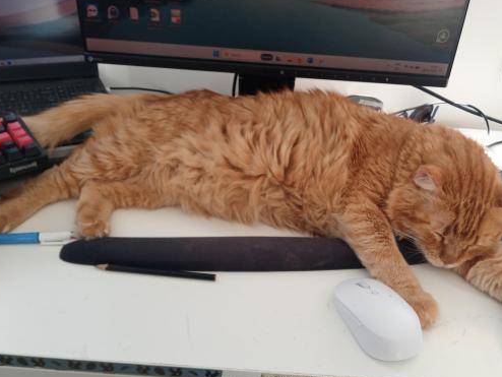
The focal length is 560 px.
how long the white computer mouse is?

approx. 9.2 cm

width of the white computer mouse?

approx. 5.5 cm

